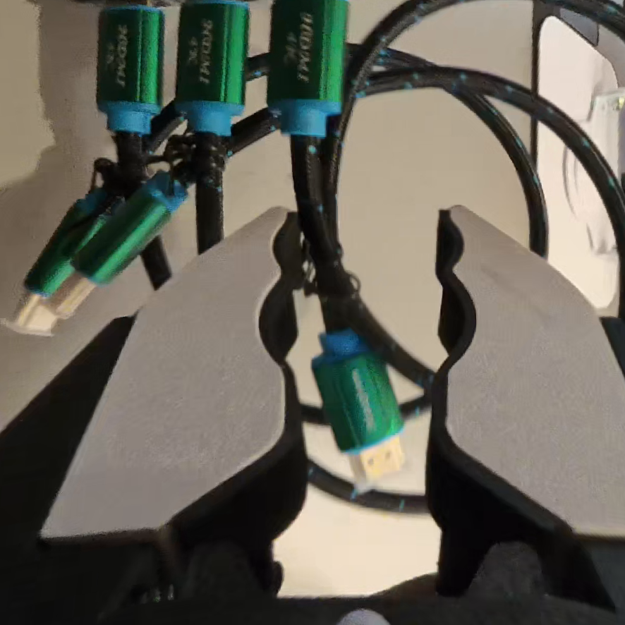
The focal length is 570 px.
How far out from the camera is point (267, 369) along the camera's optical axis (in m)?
0.086

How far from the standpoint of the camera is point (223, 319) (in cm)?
9.6

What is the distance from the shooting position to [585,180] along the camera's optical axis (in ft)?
1.430

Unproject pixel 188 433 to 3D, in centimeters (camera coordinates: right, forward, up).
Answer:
(-1.5, 7.8, -1.5)

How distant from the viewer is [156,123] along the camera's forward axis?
5.98 inches

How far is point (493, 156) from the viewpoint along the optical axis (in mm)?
357

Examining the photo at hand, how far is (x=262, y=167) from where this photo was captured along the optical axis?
0.237 meters

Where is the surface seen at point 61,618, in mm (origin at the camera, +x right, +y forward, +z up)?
(-24, 62, -29)

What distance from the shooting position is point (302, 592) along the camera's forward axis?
269 mm

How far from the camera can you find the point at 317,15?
123 millimetres

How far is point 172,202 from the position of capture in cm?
14.3

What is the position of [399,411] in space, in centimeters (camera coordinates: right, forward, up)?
(2.4, 14.8, -2.4)
